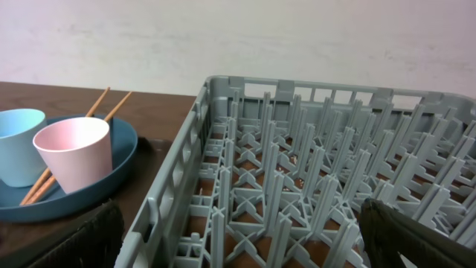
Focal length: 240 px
- In a 180-degree rotated copy of this photo, is the gripper to the right of the pale pink cup located at column 71, row 142?
Options: no | yes
- no
- To push the light blue cup located at column 22, row 121 off the nearer of the photo's left and right edges, which side of it do I poke, right or left?
Options: right | left
- right
